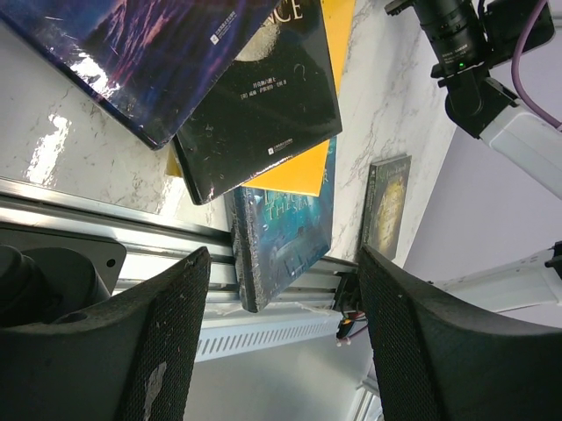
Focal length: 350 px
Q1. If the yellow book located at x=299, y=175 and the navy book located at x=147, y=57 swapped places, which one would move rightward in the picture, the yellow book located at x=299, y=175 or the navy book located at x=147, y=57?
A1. the navy book

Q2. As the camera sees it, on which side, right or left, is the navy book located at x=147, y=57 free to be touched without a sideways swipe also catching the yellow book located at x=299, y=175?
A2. left

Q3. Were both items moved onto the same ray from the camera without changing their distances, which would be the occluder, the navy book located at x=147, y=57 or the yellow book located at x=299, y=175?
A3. the navy book

